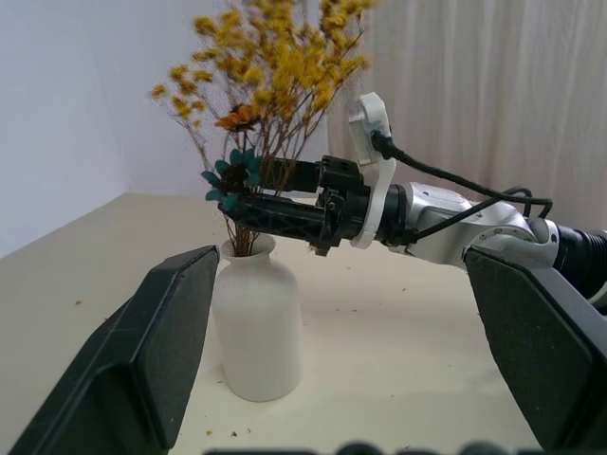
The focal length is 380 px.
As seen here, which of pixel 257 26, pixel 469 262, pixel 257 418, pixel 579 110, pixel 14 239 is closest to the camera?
pixel 469 262

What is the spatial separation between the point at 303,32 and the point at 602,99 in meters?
0.974

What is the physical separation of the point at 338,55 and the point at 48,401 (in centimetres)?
24.2

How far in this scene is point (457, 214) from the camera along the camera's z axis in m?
0.281

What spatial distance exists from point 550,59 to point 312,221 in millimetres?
942

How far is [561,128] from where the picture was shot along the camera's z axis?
36.51 inches

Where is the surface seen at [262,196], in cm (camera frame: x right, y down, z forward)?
(-2.9, -2.3, 26.9)

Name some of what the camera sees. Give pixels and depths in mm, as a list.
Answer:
- narrow-necked vase [259,322]: 293 mm

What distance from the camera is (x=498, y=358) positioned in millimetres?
87

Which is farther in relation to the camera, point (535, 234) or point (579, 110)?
point (579, 110)

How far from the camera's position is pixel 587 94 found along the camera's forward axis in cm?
88.6

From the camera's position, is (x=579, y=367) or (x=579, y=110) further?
(x=579, y=110)

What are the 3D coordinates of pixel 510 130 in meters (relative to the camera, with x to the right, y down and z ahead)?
(0.539, -0.257, 0.962)

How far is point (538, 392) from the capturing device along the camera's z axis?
7.2 centimetres

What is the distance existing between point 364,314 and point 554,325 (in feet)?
1.201

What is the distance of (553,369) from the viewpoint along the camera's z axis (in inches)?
2.67

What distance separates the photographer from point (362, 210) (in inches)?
11.22

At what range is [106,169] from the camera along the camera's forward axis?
84.5 cm
